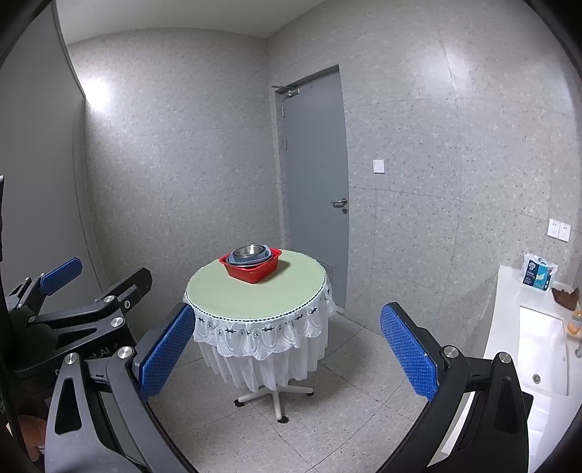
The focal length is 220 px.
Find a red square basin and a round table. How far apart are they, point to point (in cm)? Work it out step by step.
Red square basin: at (251, 272), depth ≈ 79.3 cm
Round table: at (254, 295), depth ≈ 74.3 cm
Gap in the image plane ≈ 7.4 cm
Depth gap = 79.3 - 74.3 = 5.0 cm
Total distance = sqrt(gap in the image plane^2 + depth gap^2) = sqrt(7.4^2 + 5.0^2) = 8.9 cm
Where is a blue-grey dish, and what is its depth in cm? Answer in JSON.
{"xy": [267, 254], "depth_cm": 87.4}
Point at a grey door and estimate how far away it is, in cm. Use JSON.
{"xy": [314, 174], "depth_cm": 184.1}
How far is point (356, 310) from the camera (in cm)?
175.5
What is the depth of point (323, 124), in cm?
158.2
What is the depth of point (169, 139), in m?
1.431
